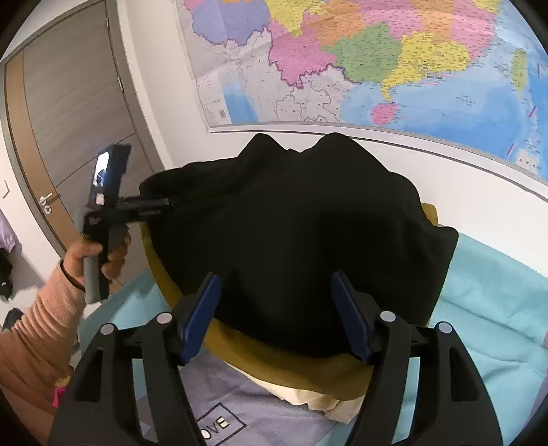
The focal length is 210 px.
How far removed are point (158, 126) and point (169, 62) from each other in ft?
1.954

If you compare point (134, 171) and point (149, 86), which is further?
point (134, 171)

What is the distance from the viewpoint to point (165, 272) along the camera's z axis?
21.0 cm

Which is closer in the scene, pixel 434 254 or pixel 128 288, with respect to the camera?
pixel 434 254

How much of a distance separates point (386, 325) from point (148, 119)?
139.4cm

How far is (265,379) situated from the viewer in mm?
115

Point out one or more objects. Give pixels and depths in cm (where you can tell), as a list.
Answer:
- lilac printed sheet [232,407]
- teal blanket [491,310]
- mustard-yellow garment [273,365]: 11.3 cm
- wall map [377,61]: 16.7 cm
- grey door [73,130]
- cream garment [308,399]: 12.7 cm

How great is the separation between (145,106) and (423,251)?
140.3 cm

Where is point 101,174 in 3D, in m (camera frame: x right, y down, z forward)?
(-0.219, -0.061, 0.200)

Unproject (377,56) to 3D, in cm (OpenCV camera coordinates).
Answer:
(11.6, -18.6, 16.2)

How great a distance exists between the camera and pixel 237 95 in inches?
15.17

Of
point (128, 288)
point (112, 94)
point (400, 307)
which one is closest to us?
point (400, 307)

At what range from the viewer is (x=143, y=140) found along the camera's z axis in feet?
3.422

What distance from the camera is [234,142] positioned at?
0.500 meters

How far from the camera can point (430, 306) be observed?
102mm

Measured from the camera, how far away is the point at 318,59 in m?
0.218

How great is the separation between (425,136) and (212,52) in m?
0.454

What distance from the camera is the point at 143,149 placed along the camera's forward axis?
3.490 ft
